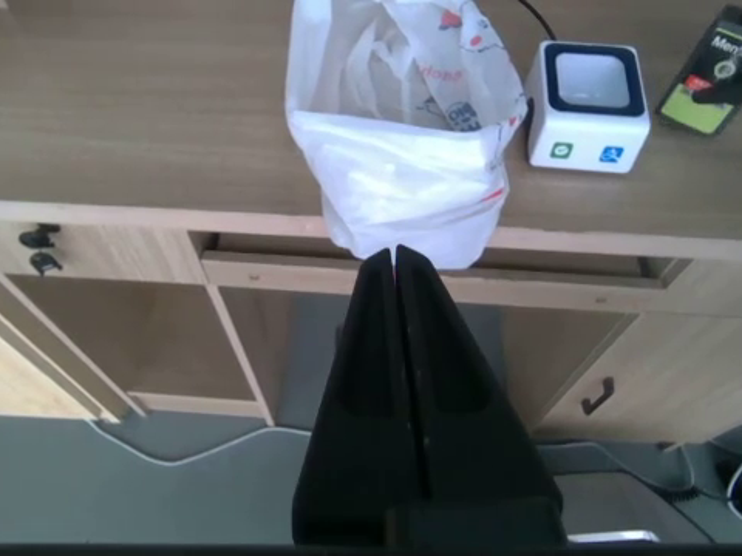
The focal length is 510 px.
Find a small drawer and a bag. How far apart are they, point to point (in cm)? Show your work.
Small drawer: pixel (98, 252), depth ≈ 52.0 cm
Bag: pixel (407, 94), depth ≈ 51.8 cm
Difference across the image ≈ 35.8 cm
Depth difference = 52.0 − 51.8 = 0.2 cm
Total distance = √(difference across the image² + depth difference²) = √(35.8² + 0.2²) = 35.8 cm
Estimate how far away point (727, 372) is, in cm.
66.3
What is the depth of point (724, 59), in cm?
41.9
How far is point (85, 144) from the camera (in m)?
0.487
